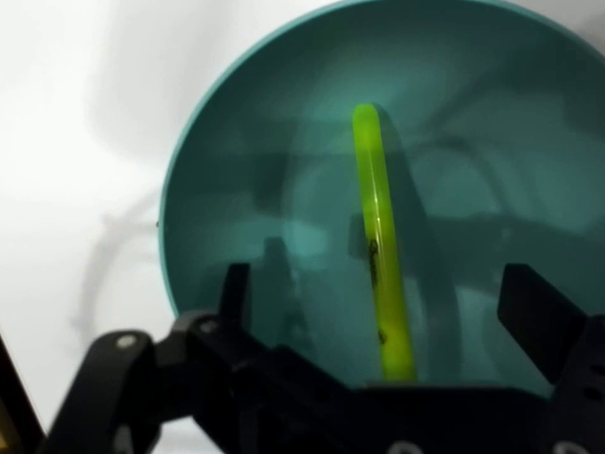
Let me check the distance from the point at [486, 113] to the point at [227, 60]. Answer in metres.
Roughly 0.115 metres.

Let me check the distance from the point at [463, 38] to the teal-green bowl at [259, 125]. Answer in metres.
Roughly 0.080 metres.

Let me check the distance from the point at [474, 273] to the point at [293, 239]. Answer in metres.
Roughly 0.087 metres.

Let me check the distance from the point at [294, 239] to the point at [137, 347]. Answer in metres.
Roughly 0.128 metres.

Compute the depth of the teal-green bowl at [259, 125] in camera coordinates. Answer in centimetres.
Roughly 18.6 centimetres.

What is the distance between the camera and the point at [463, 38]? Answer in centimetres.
Roughly 16.1 centimetres.

